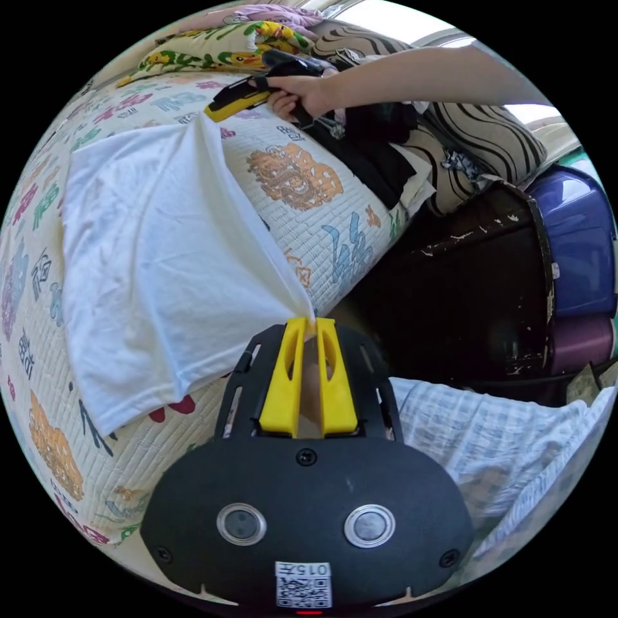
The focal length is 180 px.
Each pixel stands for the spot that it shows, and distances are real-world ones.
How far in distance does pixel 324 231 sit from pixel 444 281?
0.46 metres

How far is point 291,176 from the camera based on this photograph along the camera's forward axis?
31.7 centimetres

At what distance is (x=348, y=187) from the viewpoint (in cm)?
40.8

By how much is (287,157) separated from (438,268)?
0.56 meters

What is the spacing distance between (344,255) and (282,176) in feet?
0.70

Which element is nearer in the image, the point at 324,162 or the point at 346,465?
the point at 346,465

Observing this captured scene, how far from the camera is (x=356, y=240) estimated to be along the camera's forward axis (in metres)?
0.39

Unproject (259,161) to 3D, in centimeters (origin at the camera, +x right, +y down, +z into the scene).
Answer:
(-10.5, -31.4, 27.9)

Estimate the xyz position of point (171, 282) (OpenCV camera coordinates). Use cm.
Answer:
(-19.0, -4.5, 19.9)

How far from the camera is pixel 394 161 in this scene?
458mm

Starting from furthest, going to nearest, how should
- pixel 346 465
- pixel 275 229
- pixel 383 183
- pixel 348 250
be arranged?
1. pixel 383 183
2. pixel 348 250
3. pixel 275 229
4. pixel 346 465

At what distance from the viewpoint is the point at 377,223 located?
1.480ft

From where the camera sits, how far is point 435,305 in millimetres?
568

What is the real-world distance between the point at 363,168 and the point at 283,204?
374 mm

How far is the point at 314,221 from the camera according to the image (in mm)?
325

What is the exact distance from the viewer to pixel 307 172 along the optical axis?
34.2cm

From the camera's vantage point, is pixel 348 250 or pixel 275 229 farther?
pixel 348 250

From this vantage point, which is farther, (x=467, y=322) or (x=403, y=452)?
(x=467, y=322)

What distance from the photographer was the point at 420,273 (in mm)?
555

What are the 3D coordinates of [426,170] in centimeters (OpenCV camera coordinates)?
(44.3, -56.0, 47.1)

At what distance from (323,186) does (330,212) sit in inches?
3.11

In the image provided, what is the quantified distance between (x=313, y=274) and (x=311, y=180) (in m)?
0.24

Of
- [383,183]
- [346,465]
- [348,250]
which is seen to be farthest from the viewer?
[383,183]
